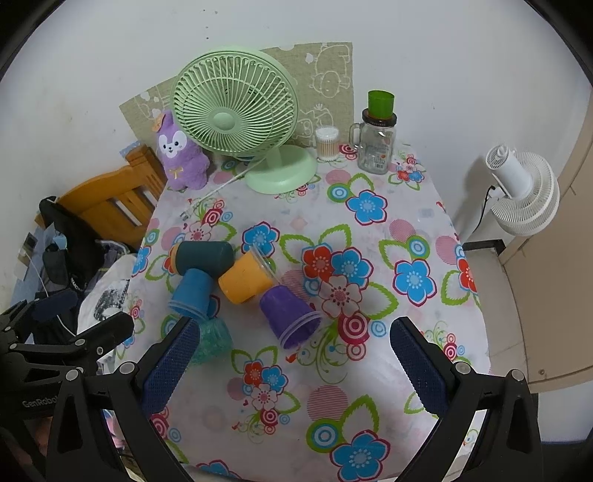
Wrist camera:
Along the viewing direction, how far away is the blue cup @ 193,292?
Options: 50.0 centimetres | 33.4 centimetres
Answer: 33.4 centimetres
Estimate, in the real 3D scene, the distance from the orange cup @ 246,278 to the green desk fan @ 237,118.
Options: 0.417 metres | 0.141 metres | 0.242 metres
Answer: 0.242 metres
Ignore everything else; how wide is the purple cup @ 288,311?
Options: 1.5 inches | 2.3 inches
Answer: 2.3 inches
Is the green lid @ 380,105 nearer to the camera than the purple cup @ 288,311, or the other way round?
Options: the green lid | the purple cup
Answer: the purple cup
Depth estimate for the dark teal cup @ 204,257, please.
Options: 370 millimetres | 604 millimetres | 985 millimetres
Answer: 370 millimetres
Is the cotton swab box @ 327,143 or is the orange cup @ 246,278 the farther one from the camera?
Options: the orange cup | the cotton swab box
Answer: the cotton swab box
